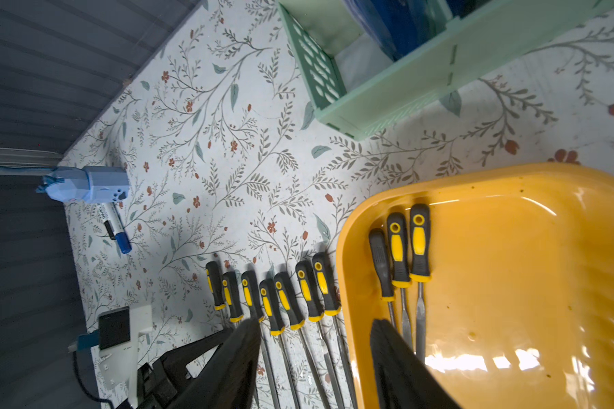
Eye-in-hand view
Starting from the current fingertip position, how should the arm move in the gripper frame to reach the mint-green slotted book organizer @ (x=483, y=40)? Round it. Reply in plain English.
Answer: 9 centimeters to the right, 11 centimeters up and 9 centimeters forward to reach the mint-green slotted book organizer.
